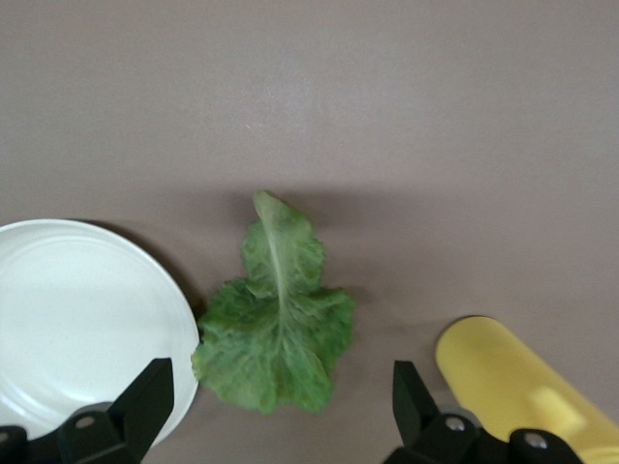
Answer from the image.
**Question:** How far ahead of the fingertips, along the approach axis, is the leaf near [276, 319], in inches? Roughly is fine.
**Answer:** 5 in

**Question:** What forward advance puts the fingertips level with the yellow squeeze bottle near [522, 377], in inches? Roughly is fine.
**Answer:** 2 in

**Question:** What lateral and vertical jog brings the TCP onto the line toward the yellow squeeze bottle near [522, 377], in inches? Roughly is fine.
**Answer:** 5 in to the right, 1 in down

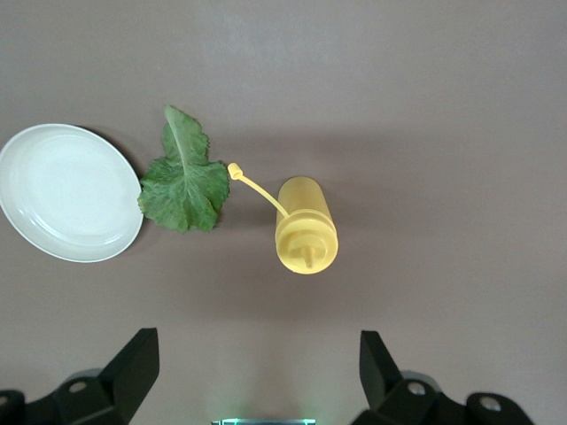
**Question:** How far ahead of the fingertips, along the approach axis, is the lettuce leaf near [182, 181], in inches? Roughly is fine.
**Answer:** 12 in

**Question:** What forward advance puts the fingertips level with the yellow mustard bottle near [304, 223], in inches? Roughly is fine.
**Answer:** 7 in

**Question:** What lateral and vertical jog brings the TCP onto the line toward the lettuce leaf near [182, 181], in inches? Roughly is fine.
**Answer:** 5 in to the left, 3 in up

